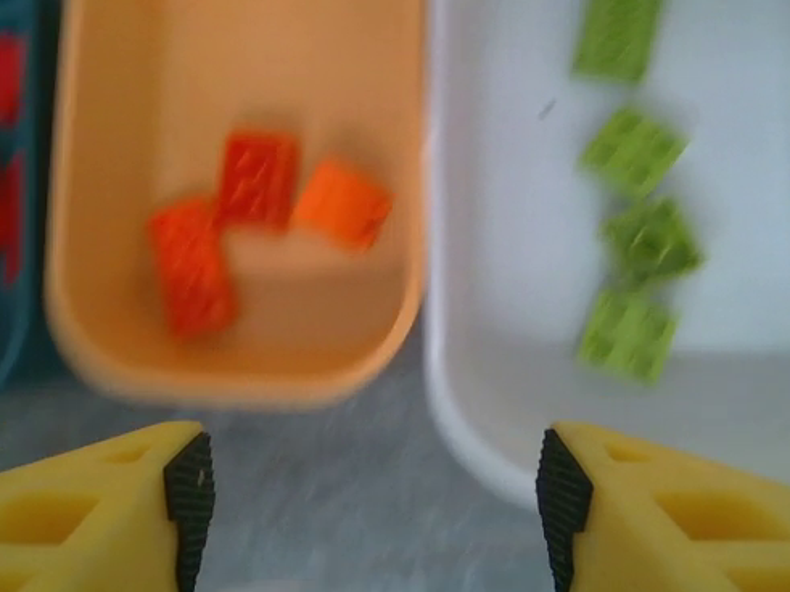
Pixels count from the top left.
What width must the gripper clear to close on the lime green brick seen at column 654, row 246?
=> About 3.2 centimetres.
Could you tell me the width of the orange lego seen at column 343, row 203?
=> About 4.0 centimetres.
Estimate depth: the orange lego seen at column 343, row 203.
=> About 28.1 centimetres.
